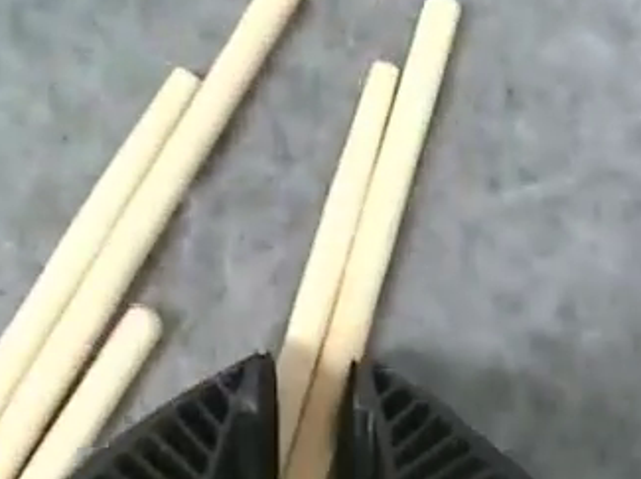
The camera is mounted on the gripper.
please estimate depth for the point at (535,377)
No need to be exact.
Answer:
around 5 inches
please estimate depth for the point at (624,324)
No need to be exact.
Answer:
around 5 inches
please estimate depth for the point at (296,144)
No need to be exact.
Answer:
around 6 inches
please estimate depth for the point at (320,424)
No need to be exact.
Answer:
around 5 inches
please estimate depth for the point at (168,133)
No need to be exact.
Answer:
around 6 inches
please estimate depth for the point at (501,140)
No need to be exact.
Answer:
around 6 inches
